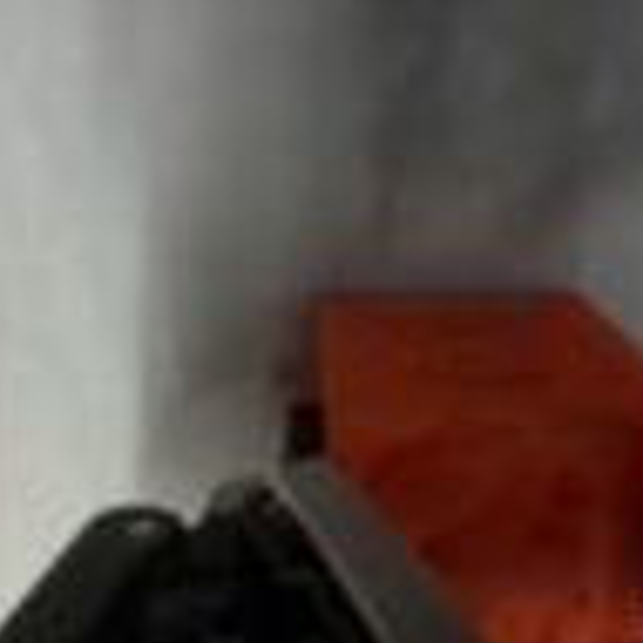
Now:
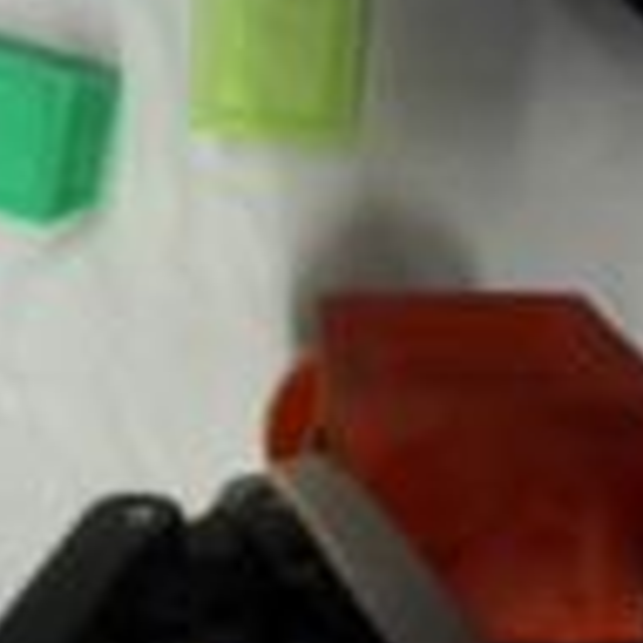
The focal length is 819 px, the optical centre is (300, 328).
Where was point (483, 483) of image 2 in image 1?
moved
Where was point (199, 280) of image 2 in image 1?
out of view
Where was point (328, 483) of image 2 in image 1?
on the gripper
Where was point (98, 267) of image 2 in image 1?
out of view
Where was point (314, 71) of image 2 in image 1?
out of view
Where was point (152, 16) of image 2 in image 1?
out of view
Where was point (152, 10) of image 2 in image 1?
out of view
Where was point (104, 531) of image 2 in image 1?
on the gripper
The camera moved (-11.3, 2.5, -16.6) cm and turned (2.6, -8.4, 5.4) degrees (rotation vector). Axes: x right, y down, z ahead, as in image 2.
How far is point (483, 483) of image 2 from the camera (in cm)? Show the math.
Match in image 1: it moved, so can't triangulate
Depth by eye ≈ 12.0 cm
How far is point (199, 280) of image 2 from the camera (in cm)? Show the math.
Match in image 1: out of view, so can't triangulate
Depth by eye ≈ 34.3 cm
